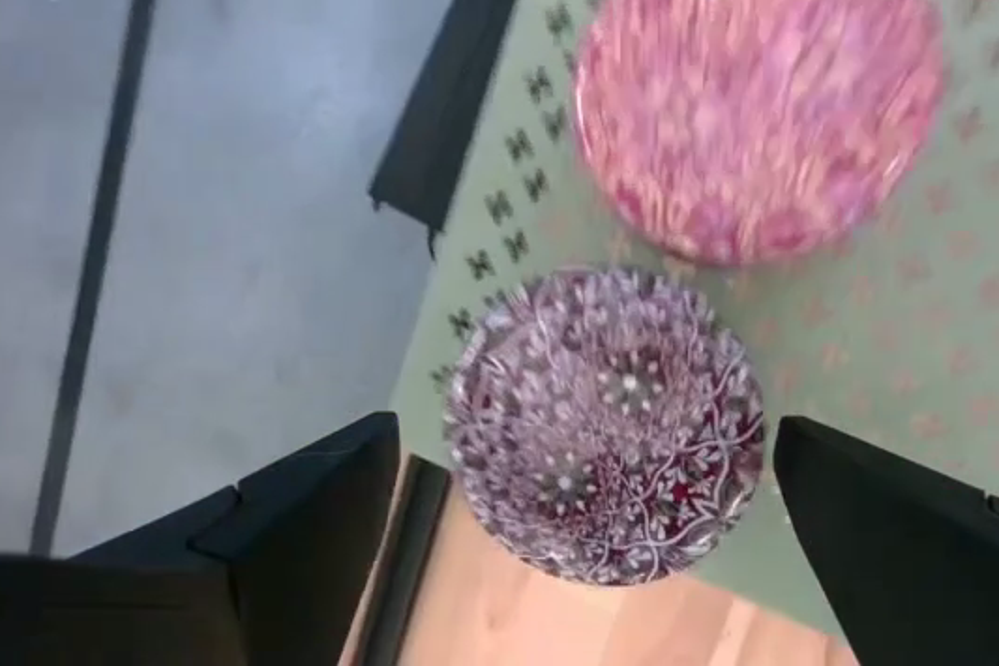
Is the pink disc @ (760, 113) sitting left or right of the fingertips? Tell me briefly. Hmm, right.
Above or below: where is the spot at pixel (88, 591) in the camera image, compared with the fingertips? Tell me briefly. In the camera image, the spot at pixel (88, 591) is below the fingertips.
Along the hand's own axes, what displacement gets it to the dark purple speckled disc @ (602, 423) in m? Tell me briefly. Looks like 0.003 meters right, 0.005 meters up and 0.002 meters back.
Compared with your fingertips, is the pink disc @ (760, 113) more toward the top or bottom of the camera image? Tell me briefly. The pink disc @ (760, 113) is closer to the top edge than the fingertips.
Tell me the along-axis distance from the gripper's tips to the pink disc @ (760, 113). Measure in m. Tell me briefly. The pink disc @ (760, 113): 0.009 meters.
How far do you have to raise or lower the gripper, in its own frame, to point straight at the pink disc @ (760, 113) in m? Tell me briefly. Jog 0.056 meters up.
